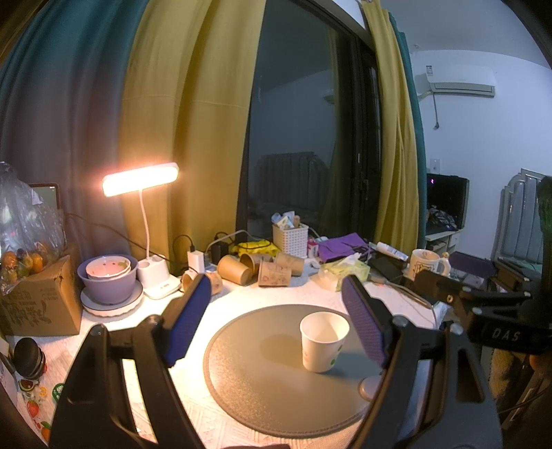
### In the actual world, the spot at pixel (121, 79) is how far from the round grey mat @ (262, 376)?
66.0 cm

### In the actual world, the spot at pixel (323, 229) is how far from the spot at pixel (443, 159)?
150.1 cm

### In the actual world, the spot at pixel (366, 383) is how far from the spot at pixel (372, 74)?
164.3 cm

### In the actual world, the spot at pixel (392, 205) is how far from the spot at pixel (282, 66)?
98.2 cm

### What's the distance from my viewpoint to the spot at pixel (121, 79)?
30.4 cm

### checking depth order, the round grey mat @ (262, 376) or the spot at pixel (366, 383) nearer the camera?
the spot at pixel (366, 383)

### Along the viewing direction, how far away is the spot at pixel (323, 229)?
137.7 cm

